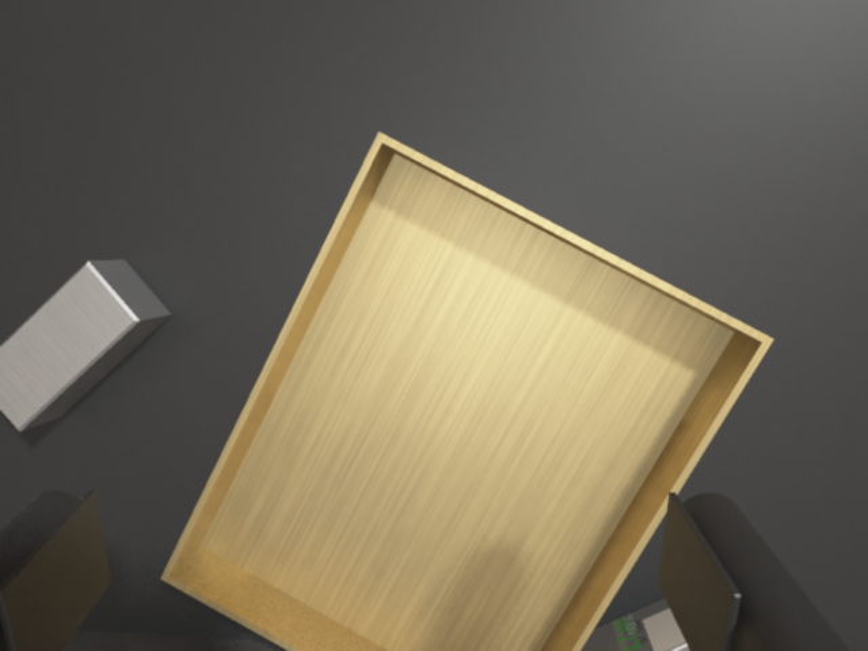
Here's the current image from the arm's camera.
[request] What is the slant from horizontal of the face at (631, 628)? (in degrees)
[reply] 90
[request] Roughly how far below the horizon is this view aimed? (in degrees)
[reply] 81
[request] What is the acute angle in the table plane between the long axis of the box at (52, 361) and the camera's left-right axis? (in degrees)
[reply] 41
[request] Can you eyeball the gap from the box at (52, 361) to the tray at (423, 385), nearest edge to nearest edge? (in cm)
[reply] 4
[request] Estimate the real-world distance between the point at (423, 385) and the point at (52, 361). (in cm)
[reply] 11
